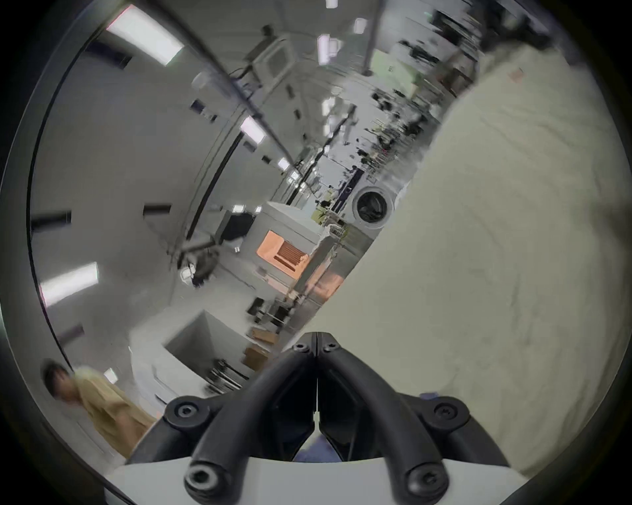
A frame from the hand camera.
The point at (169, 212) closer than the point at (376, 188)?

No

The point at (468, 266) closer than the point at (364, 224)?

Yes

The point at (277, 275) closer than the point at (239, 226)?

No

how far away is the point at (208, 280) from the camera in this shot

~20.3 ft

